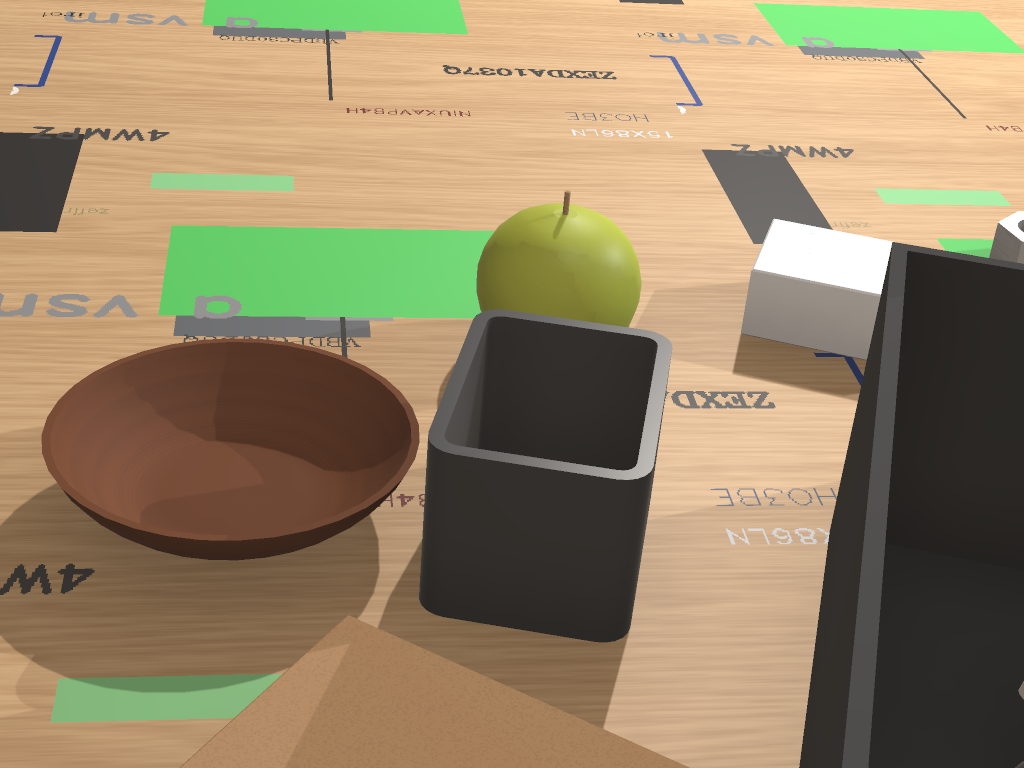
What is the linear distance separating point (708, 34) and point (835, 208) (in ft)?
0.923

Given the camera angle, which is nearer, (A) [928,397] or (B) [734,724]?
(B) [734,724]

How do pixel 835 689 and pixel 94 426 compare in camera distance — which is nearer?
pixel 835 689

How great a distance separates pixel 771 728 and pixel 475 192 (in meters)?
0.408

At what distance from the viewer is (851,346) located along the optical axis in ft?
2.335

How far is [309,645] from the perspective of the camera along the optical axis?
0.521 m

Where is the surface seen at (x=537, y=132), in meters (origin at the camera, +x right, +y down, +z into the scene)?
(0.015, -0.144, 0.917)

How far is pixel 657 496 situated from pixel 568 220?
0.127 meters

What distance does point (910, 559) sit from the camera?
1.907 ft

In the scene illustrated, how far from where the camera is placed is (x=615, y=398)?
0.595 meters

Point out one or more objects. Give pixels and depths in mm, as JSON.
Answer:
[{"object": "bowl", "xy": [230, 446], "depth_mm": 610}]

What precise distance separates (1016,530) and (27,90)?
612 mm

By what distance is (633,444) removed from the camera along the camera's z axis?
0.604 m

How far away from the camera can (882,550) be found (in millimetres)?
384

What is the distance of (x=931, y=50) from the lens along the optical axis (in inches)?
43.30

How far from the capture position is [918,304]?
540mm

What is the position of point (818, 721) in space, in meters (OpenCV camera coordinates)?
(0.083, 0.091, 0.433)

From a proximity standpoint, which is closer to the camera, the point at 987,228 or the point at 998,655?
the point at 998,655
